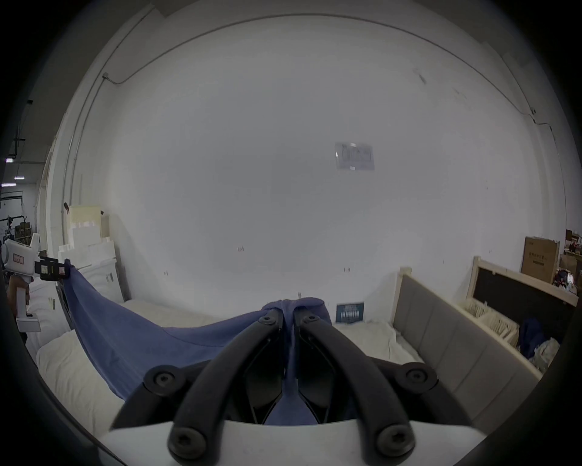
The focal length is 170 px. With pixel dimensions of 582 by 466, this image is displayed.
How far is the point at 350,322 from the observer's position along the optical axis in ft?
3.095

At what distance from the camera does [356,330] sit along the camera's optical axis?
2.722 ft

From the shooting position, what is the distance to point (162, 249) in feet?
3.382

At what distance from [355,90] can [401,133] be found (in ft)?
1.336

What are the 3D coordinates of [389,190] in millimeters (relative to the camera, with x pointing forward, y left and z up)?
(877, -573, 247)

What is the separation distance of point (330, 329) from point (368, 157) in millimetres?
1019

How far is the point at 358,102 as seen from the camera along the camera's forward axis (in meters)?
0.826

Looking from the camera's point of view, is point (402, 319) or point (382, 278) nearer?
point (402, 319)

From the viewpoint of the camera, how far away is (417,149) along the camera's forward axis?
2.712ft

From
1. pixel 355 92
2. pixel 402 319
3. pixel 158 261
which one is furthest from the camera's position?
pixel 158 261

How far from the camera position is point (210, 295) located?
1.025m

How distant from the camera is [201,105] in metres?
0.898

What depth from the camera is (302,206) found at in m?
0.927

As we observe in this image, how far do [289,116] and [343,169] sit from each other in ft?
1.506

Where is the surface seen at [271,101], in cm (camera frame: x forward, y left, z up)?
(86.8, 12.4, 82.4)

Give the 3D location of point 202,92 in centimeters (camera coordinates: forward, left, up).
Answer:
(88.4, 66.5, 104.9)

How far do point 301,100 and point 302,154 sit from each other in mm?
379

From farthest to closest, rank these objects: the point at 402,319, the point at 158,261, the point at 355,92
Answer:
the point at 158,261, the point at 355,92, the point at 402,319

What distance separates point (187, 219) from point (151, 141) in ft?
2.629

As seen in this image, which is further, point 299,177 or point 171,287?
point 171,287

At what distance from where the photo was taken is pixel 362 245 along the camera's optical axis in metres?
0.922

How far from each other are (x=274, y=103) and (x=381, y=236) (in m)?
1.031
